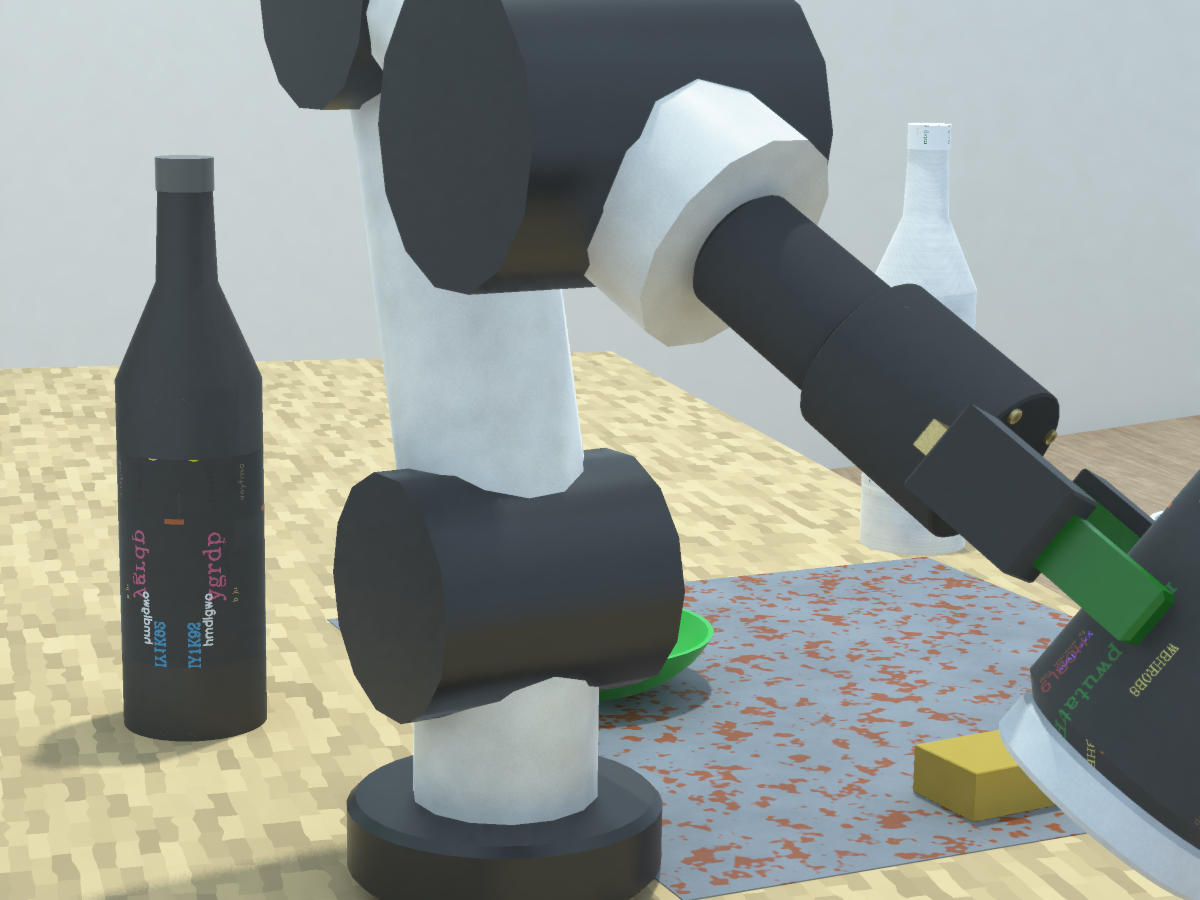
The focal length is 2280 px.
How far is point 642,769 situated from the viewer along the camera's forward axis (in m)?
1.156

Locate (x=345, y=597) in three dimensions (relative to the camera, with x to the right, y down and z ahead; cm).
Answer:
(-11.2, 6.5, 100.5)

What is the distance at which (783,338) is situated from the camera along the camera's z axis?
0.711 metres

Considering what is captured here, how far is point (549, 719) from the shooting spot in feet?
3.194

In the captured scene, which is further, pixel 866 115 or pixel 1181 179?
pixel 1181 179

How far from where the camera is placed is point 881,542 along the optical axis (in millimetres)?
1625

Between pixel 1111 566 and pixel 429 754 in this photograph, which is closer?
pixel 1111 566

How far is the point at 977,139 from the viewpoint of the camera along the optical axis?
562.7 cm

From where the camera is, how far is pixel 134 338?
1.175 metres

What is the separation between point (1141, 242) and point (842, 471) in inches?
46.93

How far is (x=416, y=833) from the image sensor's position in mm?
966

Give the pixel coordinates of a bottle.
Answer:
(190, 488)

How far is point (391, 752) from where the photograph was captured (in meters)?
1.178

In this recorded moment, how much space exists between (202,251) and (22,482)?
704 millimetres

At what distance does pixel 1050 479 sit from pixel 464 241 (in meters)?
0.227

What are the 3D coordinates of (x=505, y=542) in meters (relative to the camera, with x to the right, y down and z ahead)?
(-0.039, 0.038, 0.944)

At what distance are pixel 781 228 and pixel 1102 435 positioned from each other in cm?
542.8

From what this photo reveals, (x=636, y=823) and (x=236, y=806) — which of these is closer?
(x=636, y=823)
